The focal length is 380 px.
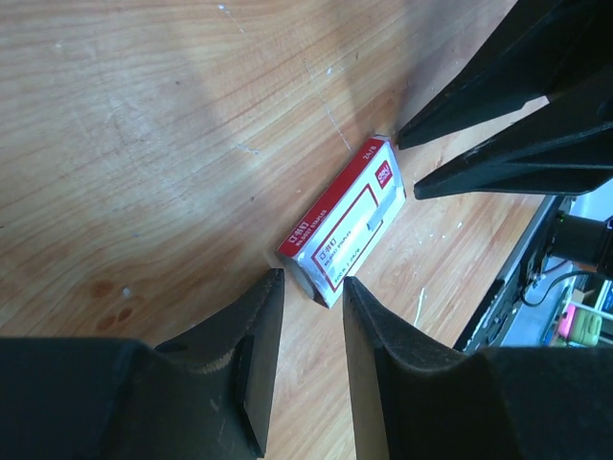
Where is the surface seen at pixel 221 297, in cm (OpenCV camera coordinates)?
(-3.3, 2.3, 13.5)

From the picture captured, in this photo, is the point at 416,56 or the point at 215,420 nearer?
the point at 215,420

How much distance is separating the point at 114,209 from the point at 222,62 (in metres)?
0.053

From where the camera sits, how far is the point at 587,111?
0.124 metres

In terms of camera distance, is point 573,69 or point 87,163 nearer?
point 87,163

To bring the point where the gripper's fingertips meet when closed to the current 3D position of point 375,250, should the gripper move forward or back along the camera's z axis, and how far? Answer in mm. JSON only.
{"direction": "forward", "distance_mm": 56}

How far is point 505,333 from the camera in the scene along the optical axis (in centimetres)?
50.9

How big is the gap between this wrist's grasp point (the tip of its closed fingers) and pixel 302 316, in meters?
0.031

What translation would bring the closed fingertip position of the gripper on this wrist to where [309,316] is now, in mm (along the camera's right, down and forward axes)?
(0, 21, 27)

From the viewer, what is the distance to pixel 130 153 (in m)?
0.099

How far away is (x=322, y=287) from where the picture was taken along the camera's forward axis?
155mm

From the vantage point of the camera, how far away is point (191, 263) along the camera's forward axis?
0.398 feet

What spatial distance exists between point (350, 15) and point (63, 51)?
10.2 centimetres

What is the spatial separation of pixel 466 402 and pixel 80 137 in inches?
3.81

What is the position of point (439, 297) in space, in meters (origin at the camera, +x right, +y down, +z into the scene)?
(0.100, 0.051, 0.295)

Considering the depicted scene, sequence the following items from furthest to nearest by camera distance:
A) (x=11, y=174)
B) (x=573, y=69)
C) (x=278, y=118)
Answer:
(x=573, y=69) → (x=278, y=118) → (x=11, y=174)

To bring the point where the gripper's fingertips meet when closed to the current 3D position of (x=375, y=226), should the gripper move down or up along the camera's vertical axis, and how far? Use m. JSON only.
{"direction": "up", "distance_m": 0.022}

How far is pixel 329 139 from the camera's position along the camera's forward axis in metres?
0.153

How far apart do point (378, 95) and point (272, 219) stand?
3.07 inches

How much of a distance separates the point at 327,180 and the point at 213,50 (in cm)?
7.0

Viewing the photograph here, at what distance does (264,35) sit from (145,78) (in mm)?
42

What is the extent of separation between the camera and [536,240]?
48.3 cm

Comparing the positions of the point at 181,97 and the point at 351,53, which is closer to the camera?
the point at 181,97

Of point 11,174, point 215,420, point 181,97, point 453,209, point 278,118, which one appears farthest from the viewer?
point 453,209

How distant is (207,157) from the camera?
0.378ft

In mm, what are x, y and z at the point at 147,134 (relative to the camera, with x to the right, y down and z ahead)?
(-45, -27, 100)

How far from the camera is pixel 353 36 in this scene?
14.7 cm
